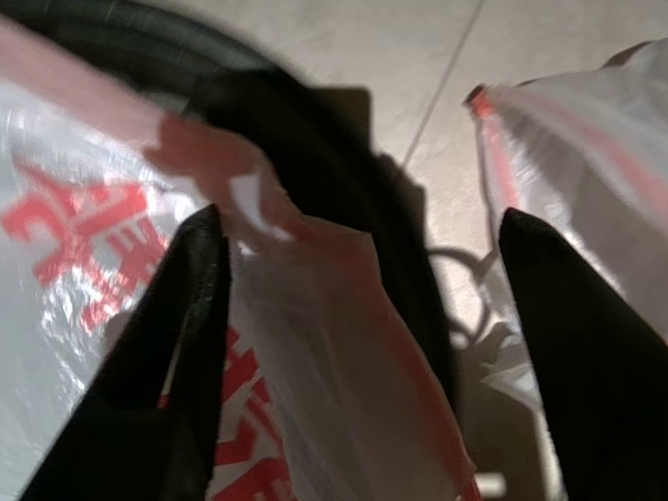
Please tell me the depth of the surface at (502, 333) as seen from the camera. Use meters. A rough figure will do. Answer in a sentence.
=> Seen from the camera, the surface at (502, 333) lies at a depth of 0.44 meters.
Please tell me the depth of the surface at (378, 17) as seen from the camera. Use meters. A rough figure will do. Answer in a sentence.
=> Seen from the camera, the surface at (378, 17) lies at a depth of 0.43 meters.
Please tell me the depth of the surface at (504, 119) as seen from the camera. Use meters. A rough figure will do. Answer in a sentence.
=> Seen from the camera, the surface at (504, 119) lies at a depth of 0.42 meters.
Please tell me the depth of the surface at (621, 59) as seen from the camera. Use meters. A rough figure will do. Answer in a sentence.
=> Seen from the camera, the surface at (621, 59) lies at a depth of 0.43 meters.
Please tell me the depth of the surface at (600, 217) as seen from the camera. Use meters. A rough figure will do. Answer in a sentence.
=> Seen from the camera, the surface at (600, 217) lies at a depth of 0.43 meters.
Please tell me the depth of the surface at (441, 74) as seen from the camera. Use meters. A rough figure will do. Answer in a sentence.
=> Seen from the camera, the surface at (441, 74) lies at a depth of 0.43 meters.
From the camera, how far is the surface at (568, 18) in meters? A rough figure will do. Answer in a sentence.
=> The range from the camera to the surface at (568, 18) is 0.43 meters.
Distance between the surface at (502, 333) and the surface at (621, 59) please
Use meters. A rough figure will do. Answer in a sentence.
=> The surface at (621, 59) lies at a distance from the surface at (502, 333) of about 0.22 meters.
